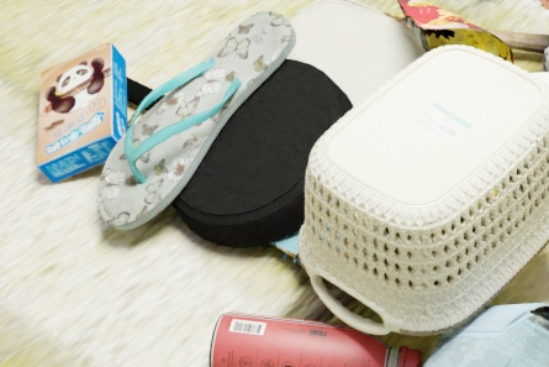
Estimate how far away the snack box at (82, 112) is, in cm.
118.3
